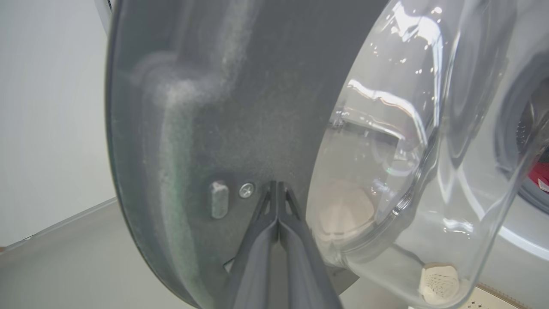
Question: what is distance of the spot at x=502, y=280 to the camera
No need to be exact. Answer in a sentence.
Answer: The photo places the spot at x=502, y=280 at a depth of 380 mm.

